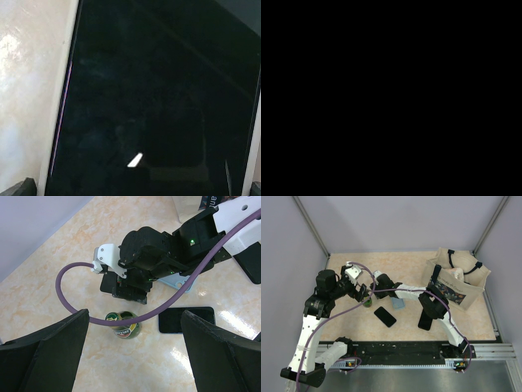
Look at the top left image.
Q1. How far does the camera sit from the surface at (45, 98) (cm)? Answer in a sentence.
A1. The surface at (45, 98) is at a depth of 15 centimeters.

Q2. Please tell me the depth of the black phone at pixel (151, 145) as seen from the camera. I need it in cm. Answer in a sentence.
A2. The distance from the camera to the black phone at pixel (151, 145) is 14 centimeters.

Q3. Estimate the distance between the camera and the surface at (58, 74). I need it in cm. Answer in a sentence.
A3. Relative to the camera, the surface at (58, 74) sits at a depth of 14 centimeters.

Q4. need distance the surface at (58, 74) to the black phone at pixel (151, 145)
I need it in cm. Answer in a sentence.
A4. Measured point to point, the surface at (58, 74) and the black phone at pixel (151, 145) are 4 centimeters apart.

